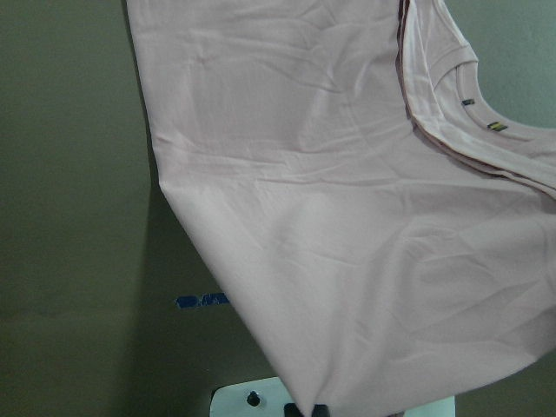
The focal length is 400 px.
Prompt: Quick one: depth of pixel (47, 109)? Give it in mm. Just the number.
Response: 339

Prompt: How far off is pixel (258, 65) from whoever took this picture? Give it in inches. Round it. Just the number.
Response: 15

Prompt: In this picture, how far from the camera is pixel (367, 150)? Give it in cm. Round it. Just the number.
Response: 39

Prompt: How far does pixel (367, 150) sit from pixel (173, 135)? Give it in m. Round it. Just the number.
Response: 0.18

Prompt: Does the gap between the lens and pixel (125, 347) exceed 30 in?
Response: nope

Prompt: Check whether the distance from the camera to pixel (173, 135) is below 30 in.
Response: yep

